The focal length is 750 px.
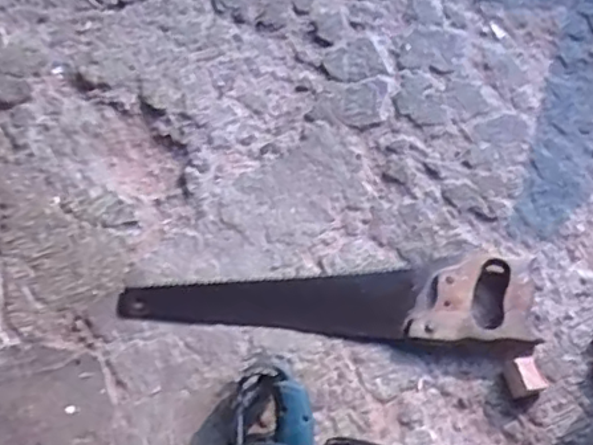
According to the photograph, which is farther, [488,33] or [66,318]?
[488,33]

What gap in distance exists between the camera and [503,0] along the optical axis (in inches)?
46.68

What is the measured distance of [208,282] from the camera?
954 mm

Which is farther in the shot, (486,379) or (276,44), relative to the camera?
(276,44)

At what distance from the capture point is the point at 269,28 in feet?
3.83

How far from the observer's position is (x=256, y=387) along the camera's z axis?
2.768ft

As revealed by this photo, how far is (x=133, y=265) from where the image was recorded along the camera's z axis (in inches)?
37.99

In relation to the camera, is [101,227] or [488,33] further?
[488,33]

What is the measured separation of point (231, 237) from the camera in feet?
3.27

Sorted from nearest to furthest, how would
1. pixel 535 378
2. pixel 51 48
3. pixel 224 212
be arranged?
pixel 535 378, pixel 224 212, pixel 51 48

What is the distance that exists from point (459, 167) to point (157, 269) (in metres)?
0.44

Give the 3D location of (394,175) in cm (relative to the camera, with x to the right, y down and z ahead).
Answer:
(13.7, -6.5, 104.8)

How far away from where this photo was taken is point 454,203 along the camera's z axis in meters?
1.03

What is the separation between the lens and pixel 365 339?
0.92 meters

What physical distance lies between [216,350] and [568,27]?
728 millimetres

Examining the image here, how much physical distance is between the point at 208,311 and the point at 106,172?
27.0 cm

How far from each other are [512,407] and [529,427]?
3.0 cm

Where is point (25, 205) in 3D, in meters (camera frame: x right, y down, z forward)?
(-0.363, -0.022, 1.005)

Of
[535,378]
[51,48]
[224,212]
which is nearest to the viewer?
[535,378]

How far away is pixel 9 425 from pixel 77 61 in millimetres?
550

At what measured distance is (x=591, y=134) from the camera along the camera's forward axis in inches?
42.10

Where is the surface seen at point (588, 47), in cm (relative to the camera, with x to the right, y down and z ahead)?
(43.7, -26.2, 113.9)

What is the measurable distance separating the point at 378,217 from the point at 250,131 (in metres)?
0.23
